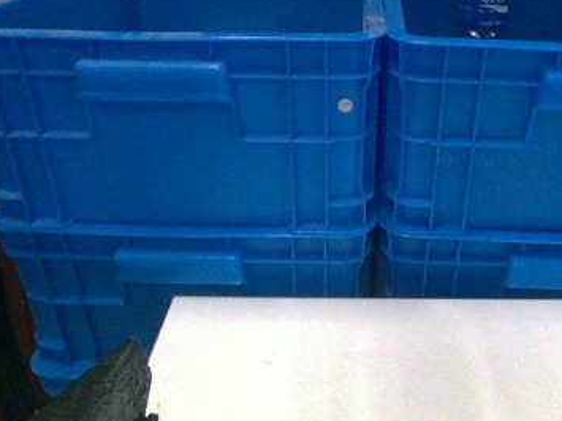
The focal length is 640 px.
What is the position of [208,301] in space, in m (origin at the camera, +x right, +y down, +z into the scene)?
(-0.058, 0.074, 0.529)

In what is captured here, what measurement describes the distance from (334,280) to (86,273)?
20.7 cm

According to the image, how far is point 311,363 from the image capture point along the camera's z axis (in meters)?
0.46

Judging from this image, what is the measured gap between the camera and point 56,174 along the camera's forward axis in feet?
1.68

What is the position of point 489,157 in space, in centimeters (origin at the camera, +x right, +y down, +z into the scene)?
(15.8, -4.0, 47.0)

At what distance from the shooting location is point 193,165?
49.3 centimetres

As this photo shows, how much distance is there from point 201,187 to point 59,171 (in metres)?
0.11

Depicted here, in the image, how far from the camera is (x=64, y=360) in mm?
615

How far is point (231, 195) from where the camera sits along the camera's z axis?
504 mm

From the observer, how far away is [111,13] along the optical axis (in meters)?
0.77

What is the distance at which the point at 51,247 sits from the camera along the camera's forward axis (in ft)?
1.79

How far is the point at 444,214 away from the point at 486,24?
344 millimetres

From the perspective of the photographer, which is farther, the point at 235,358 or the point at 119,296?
the point at 119,296

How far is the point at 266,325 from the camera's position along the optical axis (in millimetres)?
500

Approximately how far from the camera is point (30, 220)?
0.53m

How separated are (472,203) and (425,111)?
0.09m

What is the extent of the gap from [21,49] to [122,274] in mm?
183

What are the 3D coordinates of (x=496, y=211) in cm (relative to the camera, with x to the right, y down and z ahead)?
(17.1, 0.0, 49.3)

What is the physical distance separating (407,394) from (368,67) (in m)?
0.23
